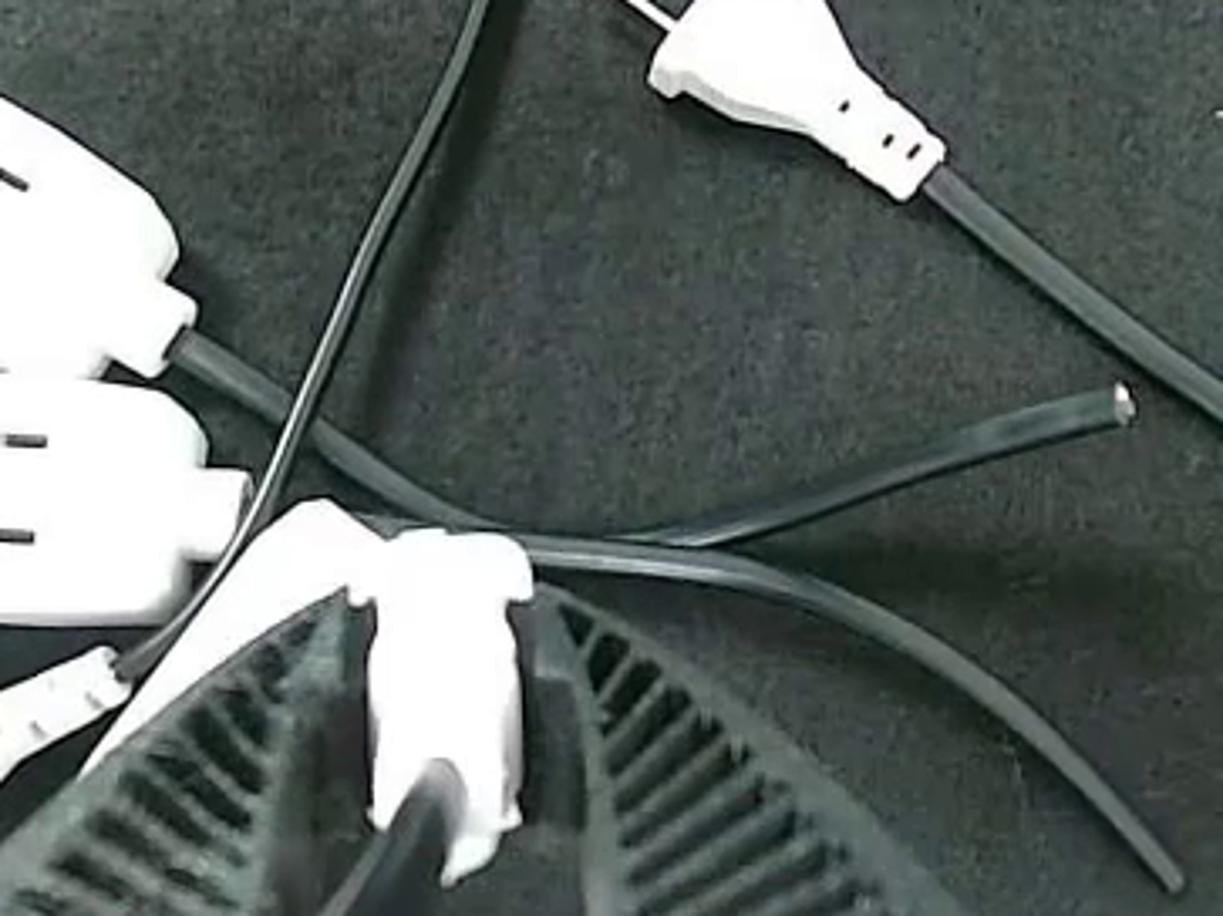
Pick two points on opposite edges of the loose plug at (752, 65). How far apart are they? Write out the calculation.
Physical size ≈ 2.0 cm
Endpoints: (703, 104), (827, 6)
Size in the image = √((827 − 703)² + (104 − 6)²) = 158 px
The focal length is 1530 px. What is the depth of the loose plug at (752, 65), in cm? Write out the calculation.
Depth = focal length × physical size / size in the image = 1530 × 2.0 / 158 = 19.4 cm
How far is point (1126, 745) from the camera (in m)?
0.19
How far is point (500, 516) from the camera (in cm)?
19.9
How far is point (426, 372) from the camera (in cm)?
20.3
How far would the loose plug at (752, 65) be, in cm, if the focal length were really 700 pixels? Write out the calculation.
Depth = focal length × physical size / size in the image = 700 × 2.0 / 158 = 8.9 cm
